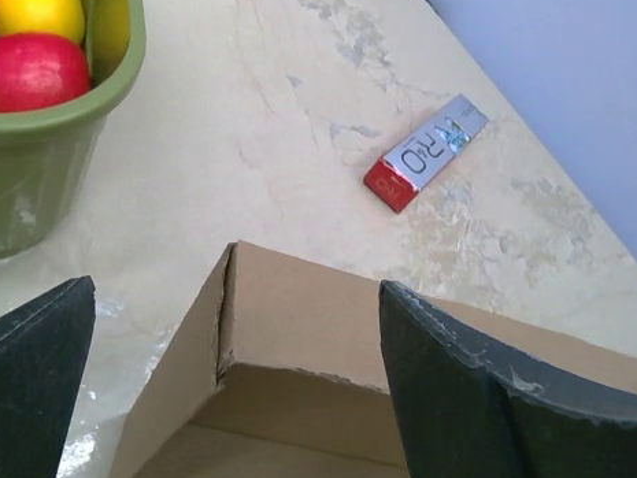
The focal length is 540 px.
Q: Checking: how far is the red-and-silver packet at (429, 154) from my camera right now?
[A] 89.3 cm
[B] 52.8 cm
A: [B]
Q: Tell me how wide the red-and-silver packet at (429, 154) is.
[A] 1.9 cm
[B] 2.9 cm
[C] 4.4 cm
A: [C]
